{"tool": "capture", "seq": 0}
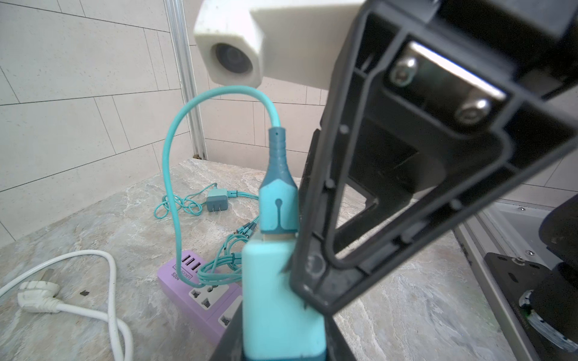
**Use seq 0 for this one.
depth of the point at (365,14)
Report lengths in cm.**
5.8cm.

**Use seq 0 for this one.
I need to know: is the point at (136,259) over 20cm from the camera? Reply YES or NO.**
YES.

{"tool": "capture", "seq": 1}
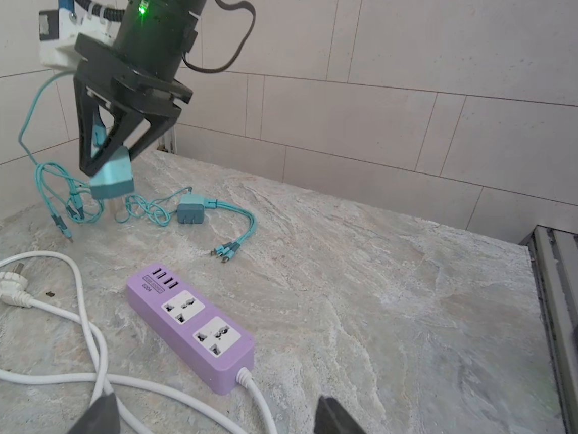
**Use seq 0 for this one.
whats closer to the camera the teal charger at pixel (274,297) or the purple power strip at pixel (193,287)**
The teal charger.

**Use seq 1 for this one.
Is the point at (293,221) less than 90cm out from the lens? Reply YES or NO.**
YES.

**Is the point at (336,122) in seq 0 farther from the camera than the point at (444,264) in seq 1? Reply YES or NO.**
NO.

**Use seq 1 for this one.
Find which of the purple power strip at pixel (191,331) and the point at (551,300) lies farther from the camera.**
The point at (551,300).

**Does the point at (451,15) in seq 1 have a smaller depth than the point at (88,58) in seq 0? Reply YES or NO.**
NO.

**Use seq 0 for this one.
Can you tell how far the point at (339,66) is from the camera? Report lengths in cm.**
6.4cm.

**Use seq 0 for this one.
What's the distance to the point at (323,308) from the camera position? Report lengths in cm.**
5.7cm.

